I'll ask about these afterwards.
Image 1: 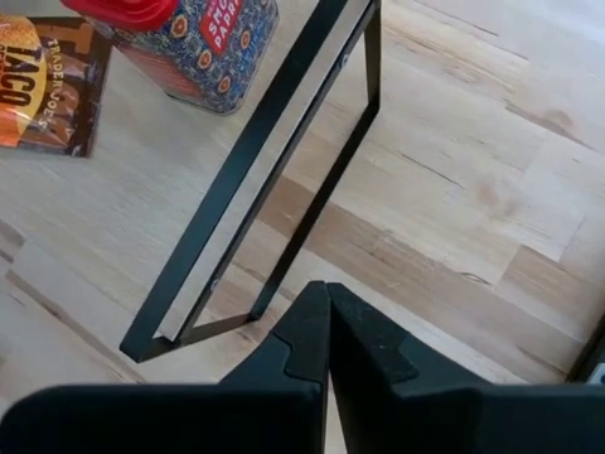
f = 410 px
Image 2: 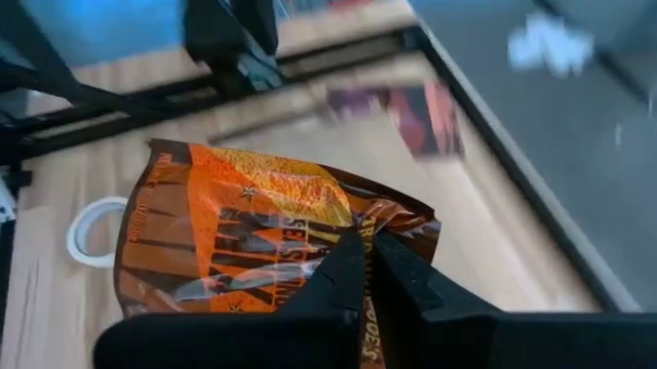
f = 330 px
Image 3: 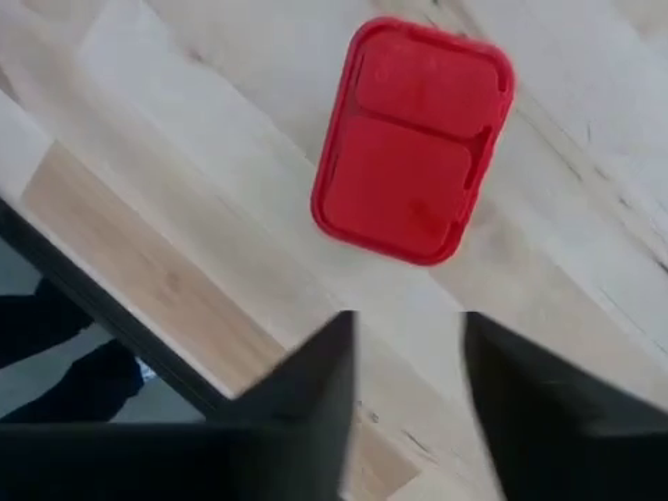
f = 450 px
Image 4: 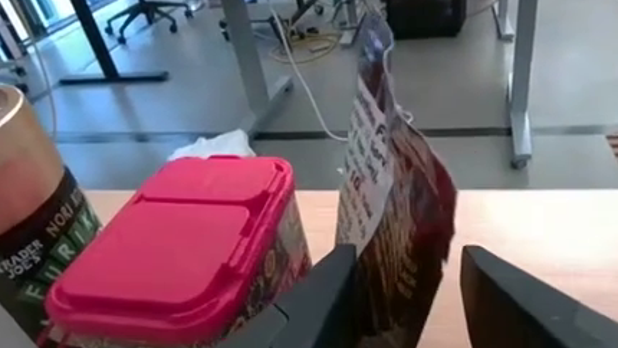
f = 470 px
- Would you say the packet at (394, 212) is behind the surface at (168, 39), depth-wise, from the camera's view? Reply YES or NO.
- NO
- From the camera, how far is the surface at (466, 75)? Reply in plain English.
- Close to 2425 mm.
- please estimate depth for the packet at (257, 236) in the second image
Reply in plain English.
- The camera is 122 mm from the packet at (257, 236) in the second image.
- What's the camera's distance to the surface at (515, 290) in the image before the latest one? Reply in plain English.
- Somewhere near 216 mm.
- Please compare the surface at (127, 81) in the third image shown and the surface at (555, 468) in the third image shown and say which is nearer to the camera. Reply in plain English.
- That's the surface at (555, 468) in the third image shown.
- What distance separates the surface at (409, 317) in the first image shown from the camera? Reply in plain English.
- 325 mm from the camera.
